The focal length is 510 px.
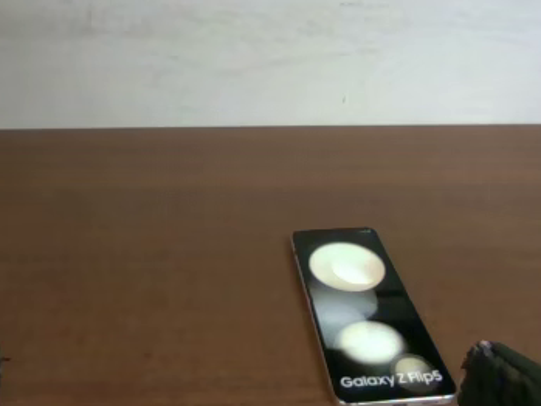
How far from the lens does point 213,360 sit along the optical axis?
0.315 m

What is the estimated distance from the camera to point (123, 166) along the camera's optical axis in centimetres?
53.7

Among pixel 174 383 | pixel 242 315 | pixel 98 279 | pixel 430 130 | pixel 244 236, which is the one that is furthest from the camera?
pixel 430 130

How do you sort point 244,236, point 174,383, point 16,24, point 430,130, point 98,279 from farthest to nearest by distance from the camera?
point 430,130 > point 16,24 > point 244,236 > point 98,279 > point 174,383

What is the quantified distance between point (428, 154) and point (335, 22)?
184 millimetres

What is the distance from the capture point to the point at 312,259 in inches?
15.55

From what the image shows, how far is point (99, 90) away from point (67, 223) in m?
0.222

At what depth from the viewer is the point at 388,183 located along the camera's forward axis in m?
0.515

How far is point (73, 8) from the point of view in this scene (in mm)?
549

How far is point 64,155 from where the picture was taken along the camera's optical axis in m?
0.556

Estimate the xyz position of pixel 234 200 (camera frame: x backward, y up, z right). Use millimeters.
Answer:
(-482, 3, -35)

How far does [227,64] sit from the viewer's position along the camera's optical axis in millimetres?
592

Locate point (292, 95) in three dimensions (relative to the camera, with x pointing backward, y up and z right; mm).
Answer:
(-617, 132, 26)

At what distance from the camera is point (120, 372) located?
0.305m

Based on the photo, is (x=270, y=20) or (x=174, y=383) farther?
(x=270, y=20)

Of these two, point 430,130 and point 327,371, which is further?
point 430,130

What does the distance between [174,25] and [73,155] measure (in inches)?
7.40

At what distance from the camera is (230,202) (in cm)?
47.9

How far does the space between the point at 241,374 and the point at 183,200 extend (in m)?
0.214

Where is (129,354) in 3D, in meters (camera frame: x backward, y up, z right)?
(-0.317, -0.096, -0.090)

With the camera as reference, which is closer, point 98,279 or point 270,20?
point 98,279

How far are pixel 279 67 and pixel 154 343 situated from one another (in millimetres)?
382

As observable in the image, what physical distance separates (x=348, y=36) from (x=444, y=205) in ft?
0.762
